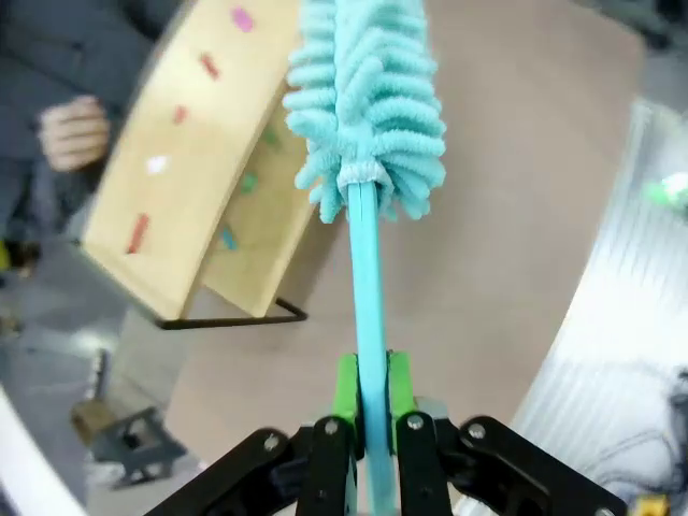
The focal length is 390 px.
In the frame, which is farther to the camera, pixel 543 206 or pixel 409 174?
pixel 543 206

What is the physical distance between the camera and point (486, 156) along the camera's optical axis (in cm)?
61.9

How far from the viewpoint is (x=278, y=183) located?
1.785ft

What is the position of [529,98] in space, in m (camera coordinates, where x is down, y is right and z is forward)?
(-0.297, 0.323, 0.603)

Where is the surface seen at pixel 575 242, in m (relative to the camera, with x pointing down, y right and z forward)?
(-0.036, 0.370, 0.563)

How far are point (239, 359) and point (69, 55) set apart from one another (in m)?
0.625

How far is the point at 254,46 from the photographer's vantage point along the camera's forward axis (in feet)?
1.191

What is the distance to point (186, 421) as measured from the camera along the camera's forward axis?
742 mm

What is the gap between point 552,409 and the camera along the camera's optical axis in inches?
26.47

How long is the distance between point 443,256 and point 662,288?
0.500 metres

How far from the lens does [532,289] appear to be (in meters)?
0.579

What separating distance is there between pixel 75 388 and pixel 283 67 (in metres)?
2.672

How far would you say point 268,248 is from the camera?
54.0 cm

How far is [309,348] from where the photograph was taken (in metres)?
0.679

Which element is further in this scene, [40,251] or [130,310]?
[40,251]

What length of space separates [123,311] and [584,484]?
2.338 m

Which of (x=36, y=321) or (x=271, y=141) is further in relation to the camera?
(x=36, y=321)
